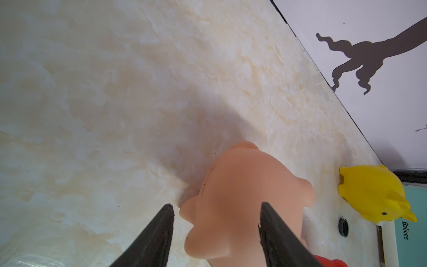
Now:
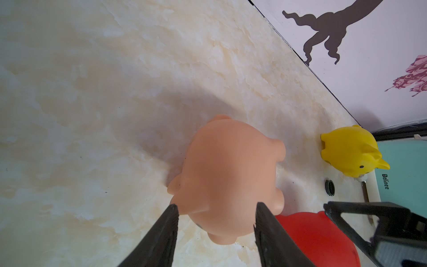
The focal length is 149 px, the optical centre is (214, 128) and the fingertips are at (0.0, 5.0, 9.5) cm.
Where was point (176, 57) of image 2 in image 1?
[206, 70]
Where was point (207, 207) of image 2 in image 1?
[228, 253]
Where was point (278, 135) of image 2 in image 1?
[297, 163]
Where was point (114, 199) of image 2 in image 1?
[125, 214]
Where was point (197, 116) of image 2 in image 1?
[218, 135]
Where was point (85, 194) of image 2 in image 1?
[99, 205]
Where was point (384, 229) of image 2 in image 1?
out of view
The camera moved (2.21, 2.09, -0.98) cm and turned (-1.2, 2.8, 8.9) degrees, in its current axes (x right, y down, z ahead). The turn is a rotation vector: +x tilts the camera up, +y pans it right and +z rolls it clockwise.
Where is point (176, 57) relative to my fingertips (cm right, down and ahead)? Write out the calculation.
In image 1: (206, 70)
Lens distortion: small
Without the rotation = (206, 70) rotated by (1.2, -2.8, -8.9) degrees = (189, 69)
Shift in x = 189 - 176 = 13 px
Pixels from centre = 189 - 214 = -25 px
Depth = (focal length * move right - pixels from centre * move ahead) / shift = (149 * 2.21 - (-25) * (-0.98)) / 13 = (329.29 - 24.5) / 13 = 304.79 / 13 = 23.4 cm
Right of the camera ≈ -6.0 cm
Down from the camera ≈ -10.4 cm
From the fingertips = (right, down, depth) - fingertips = (-6.0, -10.4, 23.4) - (0.0, 5.0, 9.5) = (-6.0, -15.4, 13.9) cm
Would the fingertips close on that exact spot? no
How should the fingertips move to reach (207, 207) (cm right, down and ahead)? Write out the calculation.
In image 1: (228, 253)
Lens distortion: small
Without the rotation = (228, 253) rotated by (1.2, -2.8, -8.9) degrees = (239, 244)
Shift in y = 244 - 207 = 37 px
Pixels from centre = 244 - 128 = 116 px
Depth = (focal length * move down - pixels from centre * move ahead) / shift = (149 * 2.09 - 116 * (-0.98)) / 37 = (311.41 - (-113.68)) / 37 = 425.09 / 37 = 11.5 cm
Right of the camera ≈ -0.5 cm
Down from the camera ≈ 5.7 cm
From the fingertips = (right, down, depth) - fingertips = (-0.5, 5.7, 11.5) - (0.0, 5.0, 9.5) = (-0.5, 0.7, 2.0) cm
Would the fingertips close on that exact spot? maybe
